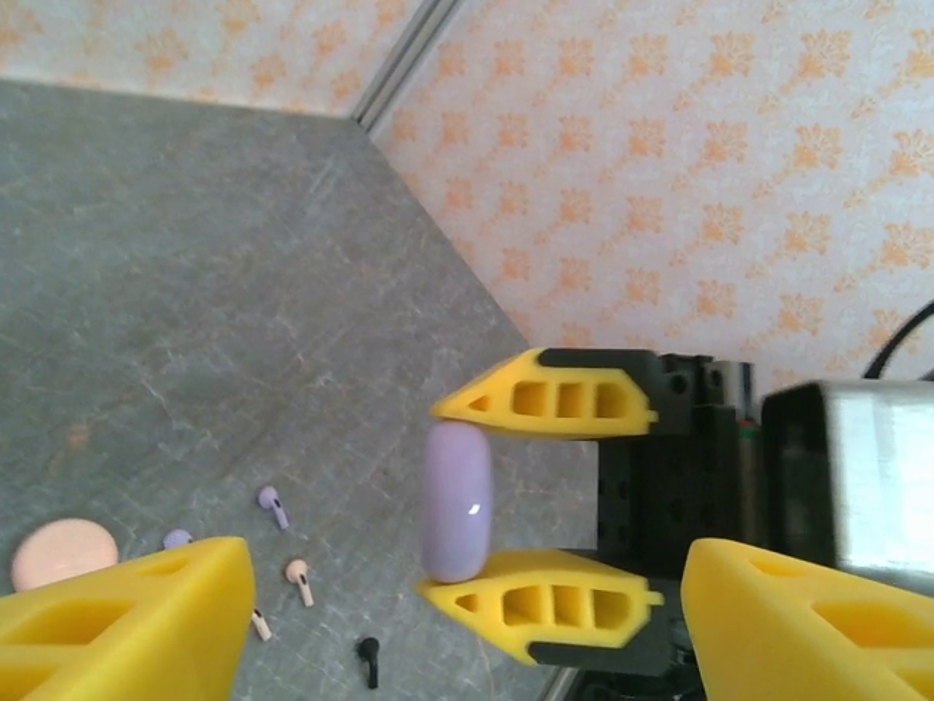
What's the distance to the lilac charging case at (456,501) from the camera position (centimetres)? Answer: ~15.6cm.
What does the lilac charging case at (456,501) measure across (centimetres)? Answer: ~1.9cm.
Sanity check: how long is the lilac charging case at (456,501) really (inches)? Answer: ~1.7in.
